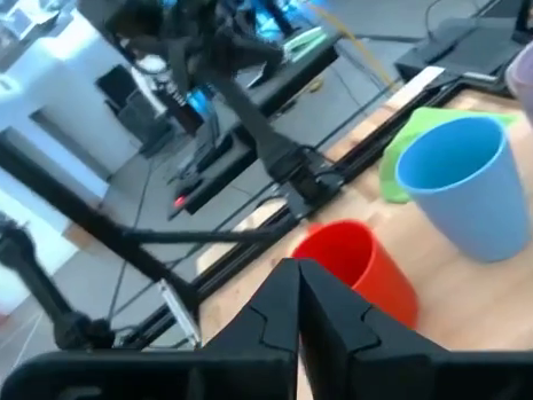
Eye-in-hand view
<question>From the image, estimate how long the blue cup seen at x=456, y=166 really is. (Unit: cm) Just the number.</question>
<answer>11.8</answer>
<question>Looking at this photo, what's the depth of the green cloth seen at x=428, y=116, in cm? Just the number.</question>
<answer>71.7</answer>
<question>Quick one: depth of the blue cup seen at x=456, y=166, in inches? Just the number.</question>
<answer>12.3</answer>
